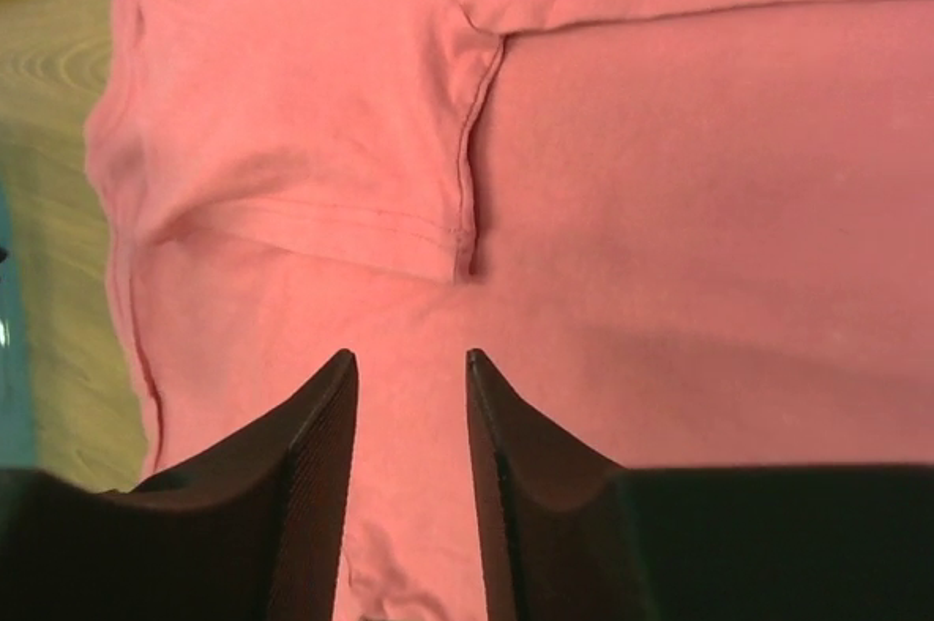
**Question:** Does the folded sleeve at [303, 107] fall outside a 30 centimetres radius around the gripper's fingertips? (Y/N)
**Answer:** N.

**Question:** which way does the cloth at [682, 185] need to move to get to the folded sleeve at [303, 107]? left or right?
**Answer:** Left.

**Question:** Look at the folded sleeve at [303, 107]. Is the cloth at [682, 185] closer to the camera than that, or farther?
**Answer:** Closer.

